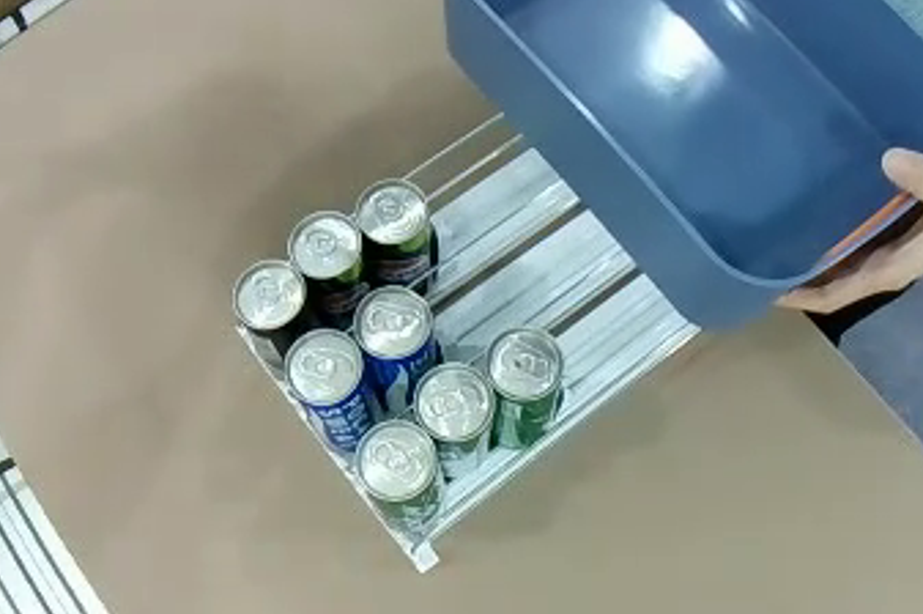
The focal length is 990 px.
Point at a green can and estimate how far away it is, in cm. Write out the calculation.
Pixel: (393, 459)
Edges: (371, 495), (437, 456)
Apparent size = √((437 - 371)² + (495 - 456)²) = 77 px
Actual size ≈ 4.8 cm
Distance from the camera = focal length × actual size / apparent size = 990 × 4.8 / 77 = 61.7 cm
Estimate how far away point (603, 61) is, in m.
0.608
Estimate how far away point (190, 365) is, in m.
0.759
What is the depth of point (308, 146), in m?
0.826
